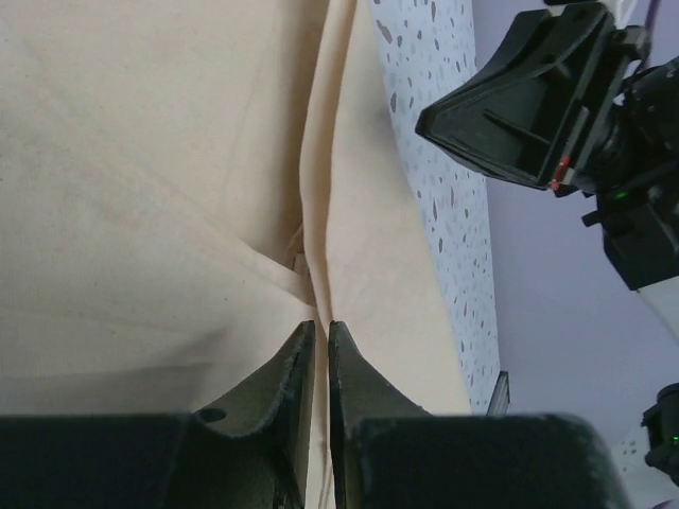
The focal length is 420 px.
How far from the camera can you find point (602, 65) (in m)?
0.232

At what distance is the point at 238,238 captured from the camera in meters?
0.205

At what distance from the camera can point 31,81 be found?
129mm

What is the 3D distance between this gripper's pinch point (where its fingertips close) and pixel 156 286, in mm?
73

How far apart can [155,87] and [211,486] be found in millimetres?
172

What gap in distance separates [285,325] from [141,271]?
3.40 inches

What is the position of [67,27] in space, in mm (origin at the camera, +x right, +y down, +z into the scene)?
(-94, -78, 138)

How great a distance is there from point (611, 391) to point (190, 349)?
0.848 m

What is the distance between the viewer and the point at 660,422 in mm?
430

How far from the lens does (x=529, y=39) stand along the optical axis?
0.775 ft

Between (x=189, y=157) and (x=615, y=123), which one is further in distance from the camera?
(x=615, y=123)

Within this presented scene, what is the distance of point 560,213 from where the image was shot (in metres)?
0.703

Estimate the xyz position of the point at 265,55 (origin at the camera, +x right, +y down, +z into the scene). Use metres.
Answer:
(-0.044, -0.110, 0.223)

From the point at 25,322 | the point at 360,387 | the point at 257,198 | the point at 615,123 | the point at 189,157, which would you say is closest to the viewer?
the point at 360,387

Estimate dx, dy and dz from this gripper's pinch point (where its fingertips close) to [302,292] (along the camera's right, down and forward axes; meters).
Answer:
(-0.017, -0.005, 0.090)

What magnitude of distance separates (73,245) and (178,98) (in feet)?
0.250

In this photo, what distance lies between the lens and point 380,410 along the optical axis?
7.4cm

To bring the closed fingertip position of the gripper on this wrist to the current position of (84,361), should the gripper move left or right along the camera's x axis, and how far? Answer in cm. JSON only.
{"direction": "left", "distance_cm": 8.3}

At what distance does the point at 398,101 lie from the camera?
0.390 m

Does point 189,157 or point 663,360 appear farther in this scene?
point 663,360

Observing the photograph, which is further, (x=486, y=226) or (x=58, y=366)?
(x=486, y=226)

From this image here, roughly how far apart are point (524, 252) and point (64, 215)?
74.2cm

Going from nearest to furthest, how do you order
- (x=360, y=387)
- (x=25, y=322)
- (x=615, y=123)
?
(x=360, y=387), (x=25, y=322), (x=615, y=123)

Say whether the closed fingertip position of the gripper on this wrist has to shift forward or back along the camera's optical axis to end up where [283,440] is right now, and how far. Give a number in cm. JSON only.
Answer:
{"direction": "back", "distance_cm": 10.0}

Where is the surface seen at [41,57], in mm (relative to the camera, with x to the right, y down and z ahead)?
(-98, -64, 131)

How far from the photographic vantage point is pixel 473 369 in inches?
25.24

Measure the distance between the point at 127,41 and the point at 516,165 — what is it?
19.9 centimetres
